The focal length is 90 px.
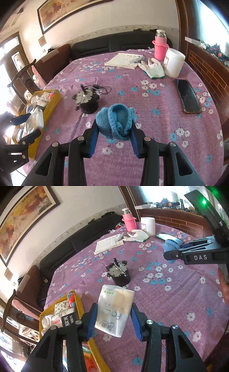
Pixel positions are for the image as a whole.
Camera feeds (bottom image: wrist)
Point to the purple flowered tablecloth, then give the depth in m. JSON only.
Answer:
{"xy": [164, 300], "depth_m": 0.196}

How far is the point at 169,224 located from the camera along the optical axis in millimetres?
735

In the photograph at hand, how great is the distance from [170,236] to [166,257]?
32.7cm

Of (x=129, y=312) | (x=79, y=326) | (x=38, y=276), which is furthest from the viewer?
(x=38, y=276)

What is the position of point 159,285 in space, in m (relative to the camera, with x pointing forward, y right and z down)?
(0.229, 0.129, 0.010)

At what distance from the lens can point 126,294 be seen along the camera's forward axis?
0.113 meters

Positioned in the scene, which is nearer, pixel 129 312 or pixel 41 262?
pixel 129 312

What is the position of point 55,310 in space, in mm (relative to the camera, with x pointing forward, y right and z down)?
(261, -216, 106)

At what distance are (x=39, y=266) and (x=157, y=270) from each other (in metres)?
1.841

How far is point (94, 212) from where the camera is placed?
123.4 centimetres

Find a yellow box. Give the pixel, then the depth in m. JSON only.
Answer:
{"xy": [80, 304], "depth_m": 0.261}

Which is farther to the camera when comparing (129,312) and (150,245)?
(150,245)

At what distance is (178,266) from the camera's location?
239mm

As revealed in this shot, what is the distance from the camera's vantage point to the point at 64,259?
130.4 cm

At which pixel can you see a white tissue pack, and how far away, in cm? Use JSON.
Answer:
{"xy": [116, 296], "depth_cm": 11.6}

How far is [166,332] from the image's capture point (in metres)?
0.061

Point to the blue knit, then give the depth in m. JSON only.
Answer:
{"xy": [172, 243], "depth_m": 0.145}

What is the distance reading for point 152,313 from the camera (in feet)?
0.625

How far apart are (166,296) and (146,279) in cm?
8.4

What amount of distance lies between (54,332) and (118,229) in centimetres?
75.5

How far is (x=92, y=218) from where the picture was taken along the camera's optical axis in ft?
4.272
